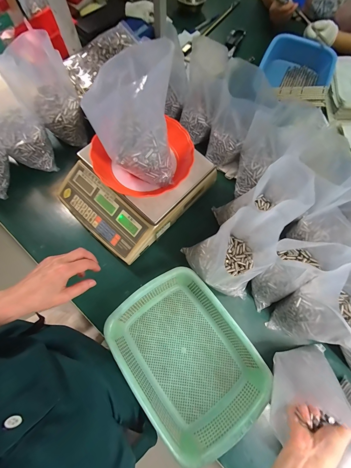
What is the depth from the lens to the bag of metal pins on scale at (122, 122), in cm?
41.3
